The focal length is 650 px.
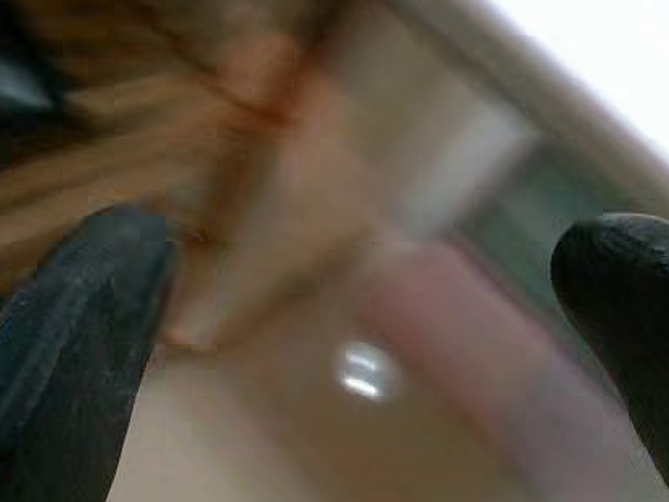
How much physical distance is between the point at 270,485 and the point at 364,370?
0.782ft

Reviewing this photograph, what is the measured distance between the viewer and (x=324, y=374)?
986mm

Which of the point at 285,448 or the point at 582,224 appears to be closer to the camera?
the point at 582,224

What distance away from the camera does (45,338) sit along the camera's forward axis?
63mm

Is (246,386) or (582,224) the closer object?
(582,224)

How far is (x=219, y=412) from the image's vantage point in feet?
2.893

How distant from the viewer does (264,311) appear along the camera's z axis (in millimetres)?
996

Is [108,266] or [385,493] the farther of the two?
[385,493]

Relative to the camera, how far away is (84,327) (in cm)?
6.7

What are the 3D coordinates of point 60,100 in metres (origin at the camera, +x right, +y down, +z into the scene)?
(-0.182, -0.099, 0.410)

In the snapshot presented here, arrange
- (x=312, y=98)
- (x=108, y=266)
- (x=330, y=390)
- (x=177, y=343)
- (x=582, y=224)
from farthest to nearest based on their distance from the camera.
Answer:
(x=330, y=390) > (x=177, y=343) > (x=312, y=98) > (x=582, y=224) > (x=108, y=266)

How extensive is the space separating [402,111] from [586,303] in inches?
28.15

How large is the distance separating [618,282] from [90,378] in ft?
0.225

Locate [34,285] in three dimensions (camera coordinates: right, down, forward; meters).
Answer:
(-0.034, 0.004, 0.071)

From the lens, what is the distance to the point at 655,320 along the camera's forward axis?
8.1 centimetres

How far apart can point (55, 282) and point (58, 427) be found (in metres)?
0.016

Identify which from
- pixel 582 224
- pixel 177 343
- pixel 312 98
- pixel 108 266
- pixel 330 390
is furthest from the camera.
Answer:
pixel 330 390

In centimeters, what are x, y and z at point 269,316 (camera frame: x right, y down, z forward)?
(-10.3, 10.0, 99.5)

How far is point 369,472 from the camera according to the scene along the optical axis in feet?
3.064

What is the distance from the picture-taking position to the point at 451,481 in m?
0.984

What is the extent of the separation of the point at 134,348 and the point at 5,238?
33.6 centimetres

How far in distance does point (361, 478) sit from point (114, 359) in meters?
0.905

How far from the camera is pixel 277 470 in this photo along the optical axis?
881mm
